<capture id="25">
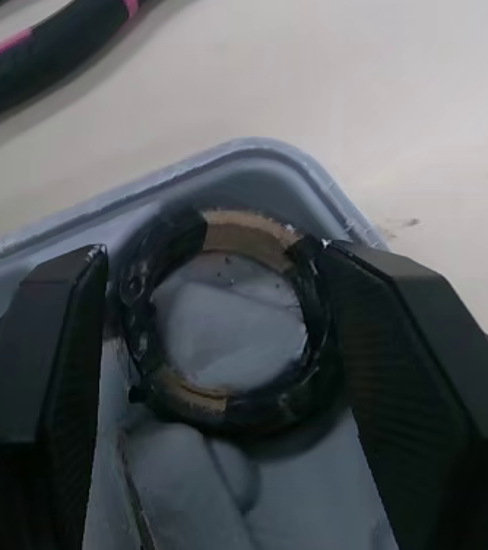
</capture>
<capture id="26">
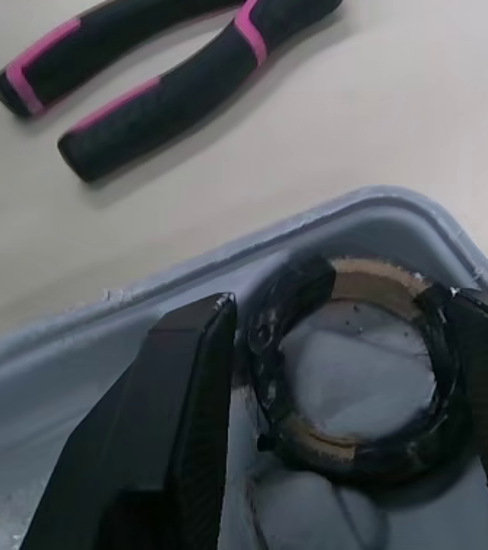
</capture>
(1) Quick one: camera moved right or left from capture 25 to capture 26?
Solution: left
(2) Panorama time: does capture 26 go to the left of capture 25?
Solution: yes
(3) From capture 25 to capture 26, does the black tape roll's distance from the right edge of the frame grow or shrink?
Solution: shrink
